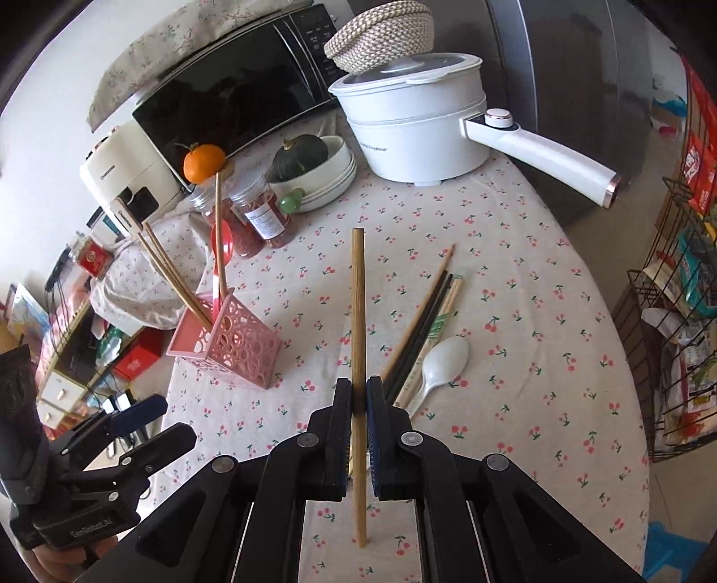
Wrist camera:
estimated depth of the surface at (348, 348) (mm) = 287
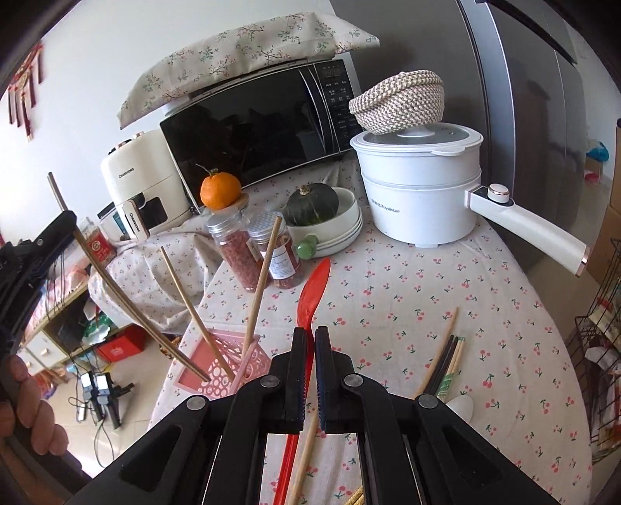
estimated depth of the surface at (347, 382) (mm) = 76
